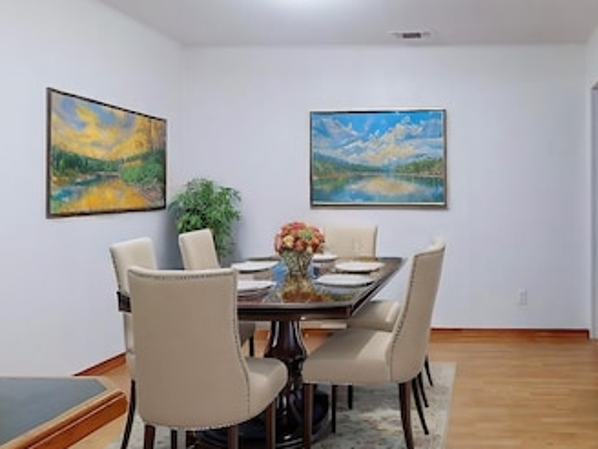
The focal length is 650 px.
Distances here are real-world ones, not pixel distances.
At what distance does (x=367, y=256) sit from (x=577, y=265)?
2.12 metres

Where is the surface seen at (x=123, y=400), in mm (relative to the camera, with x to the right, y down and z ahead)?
(-334, 335, 1289)

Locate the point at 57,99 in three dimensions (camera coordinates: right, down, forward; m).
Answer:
(-1.51, -0.79, 4.17)

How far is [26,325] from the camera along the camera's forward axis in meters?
3.95

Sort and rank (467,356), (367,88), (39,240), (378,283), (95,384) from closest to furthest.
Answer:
(95,384) < (378,283) < (39,240) < (467,356) < (367,88)

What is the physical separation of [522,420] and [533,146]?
2.88 m

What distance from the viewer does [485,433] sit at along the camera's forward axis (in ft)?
10.8

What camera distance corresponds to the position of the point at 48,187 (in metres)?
4.13

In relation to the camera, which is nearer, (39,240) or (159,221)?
(39,240)

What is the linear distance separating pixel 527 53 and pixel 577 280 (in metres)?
2.05

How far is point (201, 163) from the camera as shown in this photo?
244 inches

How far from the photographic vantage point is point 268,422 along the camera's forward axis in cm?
274

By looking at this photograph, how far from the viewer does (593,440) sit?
3122mm

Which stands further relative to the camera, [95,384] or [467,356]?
[467,356]

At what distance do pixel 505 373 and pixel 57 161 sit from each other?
10.7 ft

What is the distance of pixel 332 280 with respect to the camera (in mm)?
3195

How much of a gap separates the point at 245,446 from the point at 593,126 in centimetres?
400

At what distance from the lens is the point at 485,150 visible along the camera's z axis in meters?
5.65

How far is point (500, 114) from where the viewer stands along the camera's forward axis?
18.4 ft

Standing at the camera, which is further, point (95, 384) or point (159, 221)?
point (159, 221)

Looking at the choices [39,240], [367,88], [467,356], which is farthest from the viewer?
[367,88]

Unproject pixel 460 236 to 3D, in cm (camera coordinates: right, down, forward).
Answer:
(146, 10, 572)

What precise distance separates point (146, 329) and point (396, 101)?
13.1 ft
